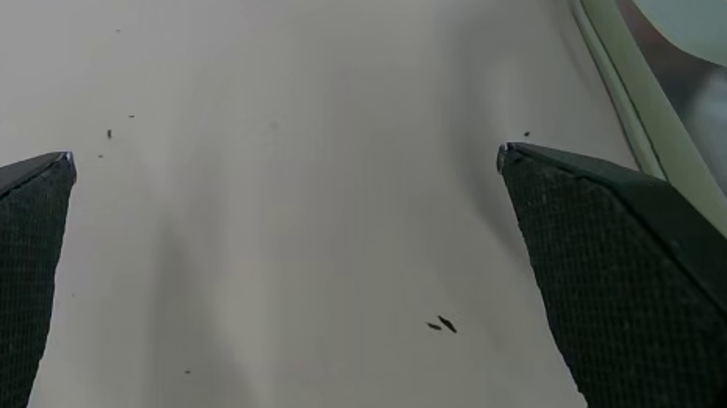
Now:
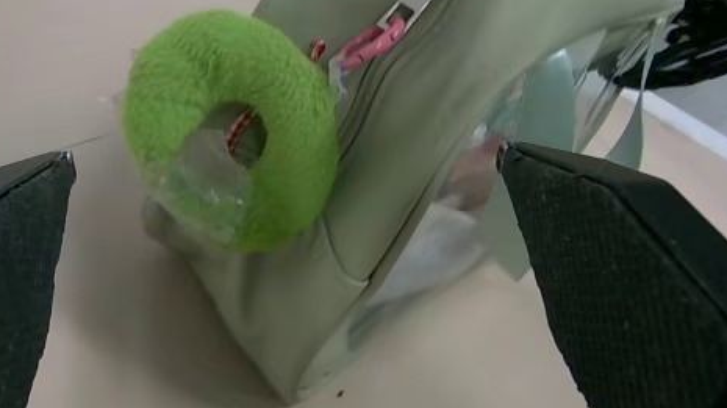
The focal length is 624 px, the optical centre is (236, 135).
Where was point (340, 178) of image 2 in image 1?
moved
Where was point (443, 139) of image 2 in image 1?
moved
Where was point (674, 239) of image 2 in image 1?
on the gripper
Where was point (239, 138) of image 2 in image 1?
moved
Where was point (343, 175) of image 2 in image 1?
moved
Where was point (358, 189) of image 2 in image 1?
moved
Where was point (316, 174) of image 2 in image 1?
moved
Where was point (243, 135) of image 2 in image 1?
moved
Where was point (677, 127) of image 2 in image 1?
out of view
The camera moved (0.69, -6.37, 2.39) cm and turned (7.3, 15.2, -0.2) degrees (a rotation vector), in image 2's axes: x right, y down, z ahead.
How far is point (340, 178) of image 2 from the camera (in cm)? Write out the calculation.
In image 1: it moved, so can't triangulate
Depth ≈ 18.3 cm
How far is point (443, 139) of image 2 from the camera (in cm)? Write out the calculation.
In image 1: it moved, so can't triangulate
Depth ≈ 16.3 cm
